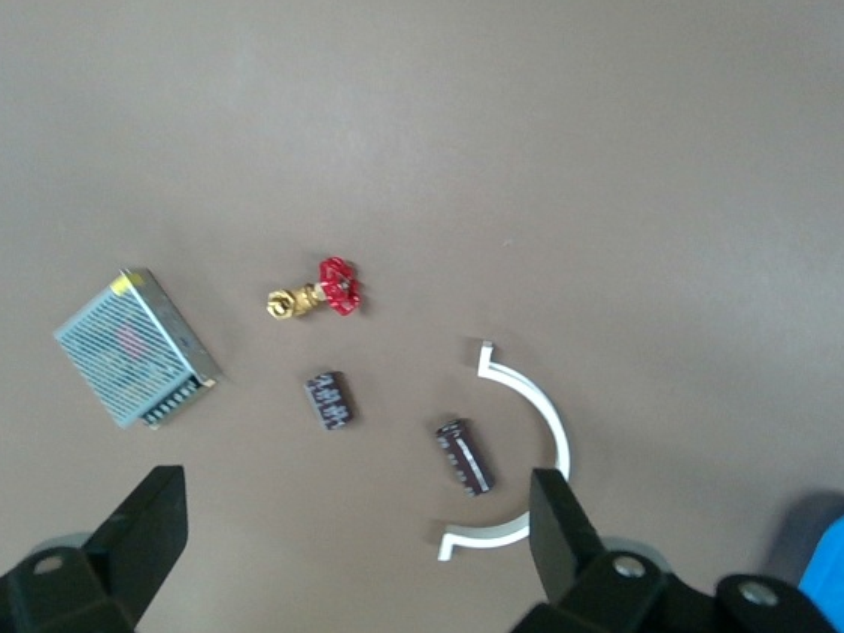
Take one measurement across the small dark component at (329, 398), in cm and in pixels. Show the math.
True span ≈ 5.0 cm
Endpoints: (321, 373), (340, 427)
Span in the image = √((340 - 321)² + (427 - 373)²) = 57 px
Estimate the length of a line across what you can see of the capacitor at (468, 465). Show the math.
True span ≈ 6.7 cm
Endpoints: (447, 421), (481, 493)
Span in the image = √((481 - 447)² + (493 - 421)²) = 80 px
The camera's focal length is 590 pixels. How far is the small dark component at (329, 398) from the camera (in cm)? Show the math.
Distance = focal length × true span / span in the image = 590 × 5.0 / 57 = 51.8 cm
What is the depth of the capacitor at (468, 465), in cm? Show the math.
Distance = focal length × true span / span in the image = 590 × 6.7 / 80 = 49.4 cm
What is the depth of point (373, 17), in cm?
50.2
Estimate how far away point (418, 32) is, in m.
0.497
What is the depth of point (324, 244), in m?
0.531
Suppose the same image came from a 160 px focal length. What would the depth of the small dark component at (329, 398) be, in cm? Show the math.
Distance = focal length × true span / span in the image = 160 × 5.0 / 57 = 14.0 cm
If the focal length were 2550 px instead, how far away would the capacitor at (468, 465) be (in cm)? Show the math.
Distance = focal length × true span / span in the image = 2550 × 6.7 / 80 = 213.6 cm
